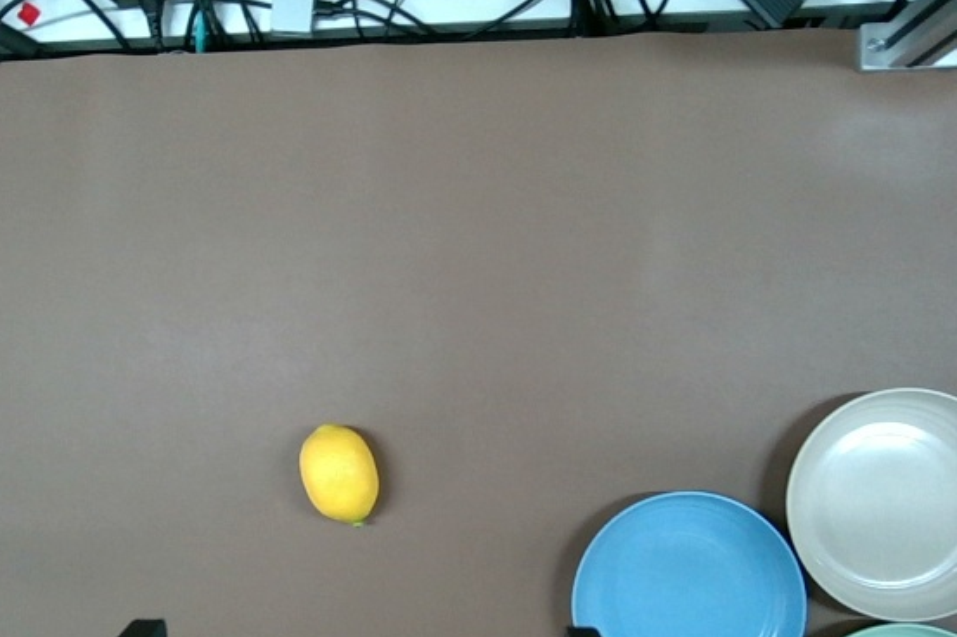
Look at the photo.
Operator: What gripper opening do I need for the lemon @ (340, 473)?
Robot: Best guess: 64 millimetres.
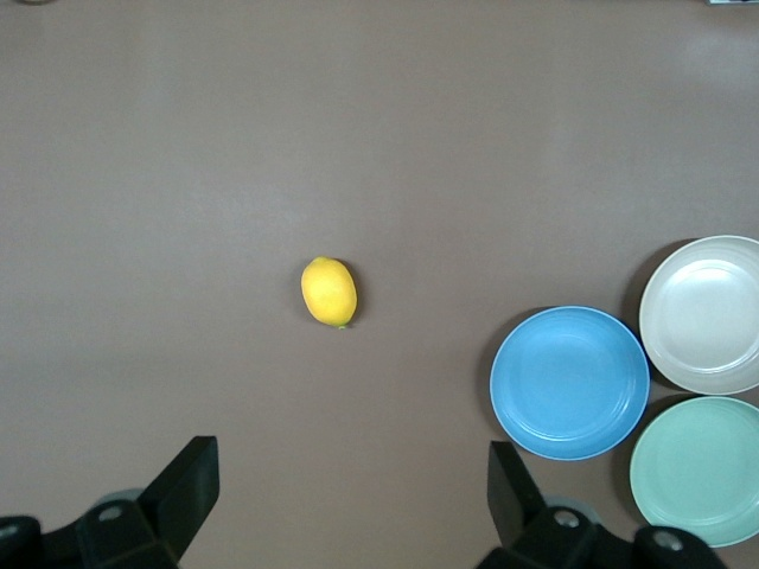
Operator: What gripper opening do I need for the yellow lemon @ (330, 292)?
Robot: Best guess: 73 millimetres.
